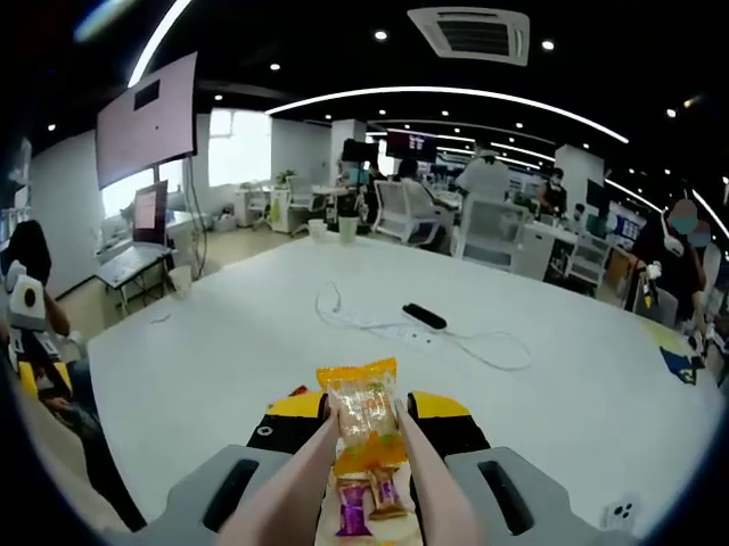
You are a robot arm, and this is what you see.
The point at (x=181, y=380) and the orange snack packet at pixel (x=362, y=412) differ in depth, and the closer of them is the orange snack packet at pixel (x=362, y=412).
